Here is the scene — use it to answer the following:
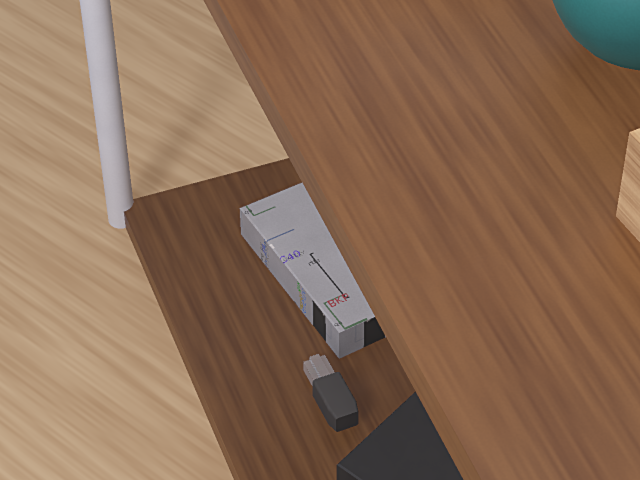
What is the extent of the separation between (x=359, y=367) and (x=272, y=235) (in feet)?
0.289

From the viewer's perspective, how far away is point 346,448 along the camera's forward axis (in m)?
0.853

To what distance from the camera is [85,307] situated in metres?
0.936

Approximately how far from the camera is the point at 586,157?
22.20 inches

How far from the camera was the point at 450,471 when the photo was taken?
0.804 m

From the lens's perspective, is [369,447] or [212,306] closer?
[369,447]

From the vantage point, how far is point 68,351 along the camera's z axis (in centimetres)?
91.4

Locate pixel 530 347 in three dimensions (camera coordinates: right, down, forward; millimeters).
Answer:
(61, 31, 508)

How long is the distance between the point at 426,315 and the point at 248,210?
16.85 inches

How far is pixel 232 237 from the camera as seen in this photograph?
0.954 m

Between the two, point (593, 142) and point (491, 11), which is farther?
point (491, 11)

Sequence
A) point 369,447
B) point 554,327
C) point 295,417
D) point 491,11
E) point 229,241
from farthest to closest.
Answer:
point 229,241 → point 295,417 → point 369,447 → point 491,11 → point 554,327

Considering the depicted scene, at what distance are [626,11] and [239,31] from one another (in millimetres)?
137

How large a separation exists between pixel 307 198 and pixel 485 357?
17.52 inches

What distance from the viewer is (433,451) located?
812mm

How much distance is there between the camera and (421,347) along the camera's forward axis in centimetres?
50.8

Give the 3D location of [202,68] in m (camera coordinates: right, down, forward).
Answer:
(-0.072, -0.104, 1.072)
